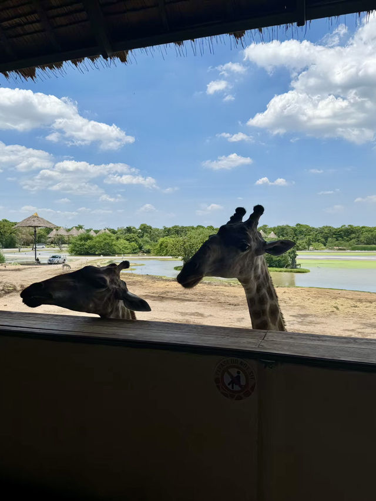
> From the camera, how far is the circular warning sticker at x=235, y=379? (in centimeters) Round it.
169 cm.
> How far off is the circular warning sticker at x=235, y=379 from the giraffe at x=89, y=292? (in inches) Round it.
47 in.
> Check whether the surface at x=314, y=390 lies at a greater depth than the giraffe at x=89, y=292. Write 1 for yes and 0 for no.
0
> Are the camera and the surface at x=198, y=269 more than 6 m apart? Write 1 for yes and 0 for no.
0
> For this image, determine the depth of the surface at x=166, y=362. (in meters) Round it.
1.78 m.
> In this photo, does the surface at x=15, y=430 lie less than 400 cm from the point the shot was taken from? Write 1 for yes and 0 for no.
1
